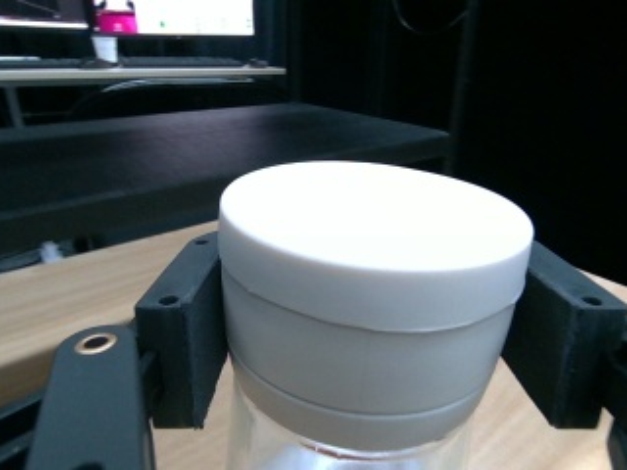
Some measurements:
quick q: the spot at pixel <222, 412> under 12cm from the cam? Write 1 for yes and 0 for no.

0

Is the camera more than 20cm away from the spot at pixel <388, 363>? Write 1 for yes and 0 for no.

0

Quick one: depth of the spot at pixel <522, 363>?

8.3cm

What is the direct line distance between the spot at pixel <312, 314> and the spot at pixel <79, 353>?

3.6cm

From this vantage point, how far off is the spot at pixel <312, 314>?

6.4cm

Quick one: depth of the spot at pixel <79, 353>?

6.4cm

Quick one: depth of the spot at pixel <175, 371>?

7.2cm

